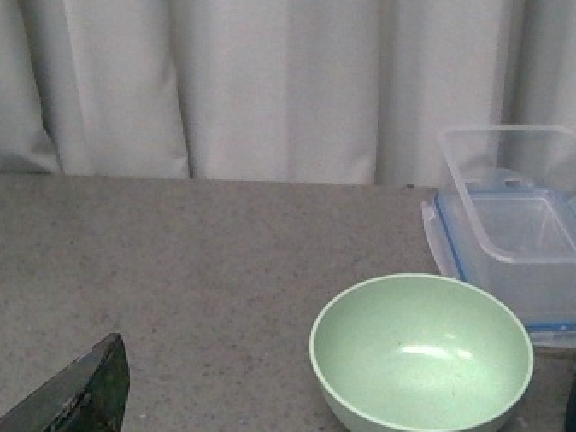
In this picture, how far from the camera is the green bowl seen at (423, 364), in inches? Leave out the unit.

18.5

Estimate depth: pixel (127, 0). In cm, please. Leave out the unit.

61.3

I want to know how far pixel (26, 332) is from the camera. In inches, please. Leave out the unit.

21.0

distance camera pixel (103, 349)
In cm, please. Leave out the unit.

9.8

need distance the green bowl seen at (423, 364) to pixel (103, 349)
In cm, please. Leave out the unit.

39.9

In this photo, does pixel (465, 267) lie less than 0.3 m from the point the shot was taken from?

No.

